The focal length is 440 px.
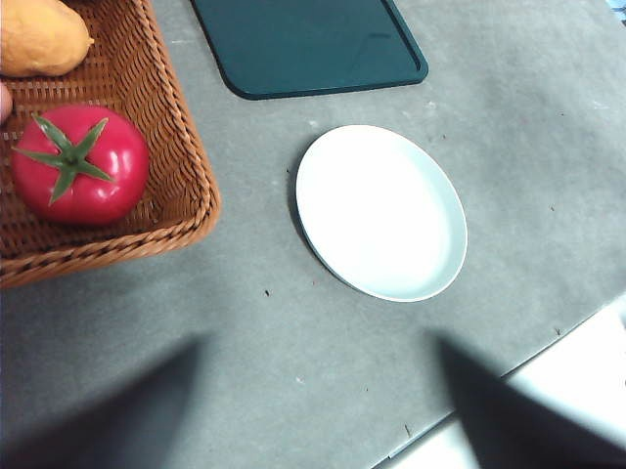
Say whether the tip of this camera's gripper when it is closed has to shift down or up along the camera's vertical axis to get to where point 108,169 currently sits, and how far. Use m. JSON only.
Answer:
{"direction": "up", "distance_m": 0.069}

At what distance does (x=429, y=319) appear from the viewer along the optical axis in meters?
0.42

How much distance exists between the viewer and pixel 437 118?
537 mm

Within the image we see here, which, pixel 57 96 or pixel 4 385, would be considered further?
pixel 57 96

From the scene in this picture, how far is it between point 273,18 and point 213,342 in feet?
1.17

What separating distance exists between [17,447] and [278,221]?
0.33 m

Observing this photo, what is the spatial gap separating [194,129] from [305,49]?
0.22 metres

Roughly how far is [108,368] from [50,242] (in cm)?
9.4

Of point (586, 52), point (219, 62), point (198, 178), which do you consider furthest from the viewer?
point (586, 52)

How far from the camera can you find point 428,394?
384 millimetres

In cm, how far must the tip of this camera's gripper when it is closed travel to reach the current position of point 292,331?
24.0

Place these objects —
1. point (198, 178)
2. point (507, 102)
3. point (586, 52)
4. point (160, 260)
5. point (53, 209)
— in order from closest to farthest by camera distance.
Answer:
1. point (53, 209)
2. point (198, 178)
3. point (160, 260)
4. point (507, 102)
5. point (586, 52)

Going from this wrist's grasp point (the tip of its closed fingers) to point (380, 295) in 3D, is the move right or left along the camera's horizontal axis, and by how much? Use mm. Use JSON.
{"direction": "right", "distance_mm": 52}

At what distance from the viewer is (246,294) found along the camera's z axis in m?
0.35

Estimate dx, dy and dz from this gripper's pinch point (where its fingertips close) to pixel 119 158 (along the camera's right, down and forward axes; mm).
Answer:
(-124, -77, 150)

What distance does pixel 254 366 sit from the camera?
1.100 ft

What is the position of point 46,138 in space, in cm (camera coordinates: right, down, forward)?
(-16.0, -5.7, 26.1)

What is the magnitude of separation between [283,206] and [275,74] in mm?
149

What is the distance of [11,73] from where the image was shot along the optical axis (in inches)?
12.48

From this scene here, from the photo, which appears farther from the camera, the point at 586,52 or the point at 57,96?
the point at 586,52

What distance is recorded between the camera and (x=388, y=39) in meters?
0.56

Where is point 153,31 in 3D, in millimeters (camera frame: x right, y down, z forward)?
(-128, -156, 342)

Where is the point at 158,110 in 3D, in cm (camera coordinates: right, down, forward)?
(-12.0, -9.3, 33.3)

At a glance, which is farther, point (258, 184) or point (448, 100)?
point (448, 100)

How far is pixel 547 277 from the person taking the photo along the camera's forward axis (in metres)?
0.50

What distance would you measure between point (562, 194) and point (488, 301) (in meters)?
0.22

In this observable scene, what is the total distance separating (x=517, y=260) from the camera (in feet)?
1.62
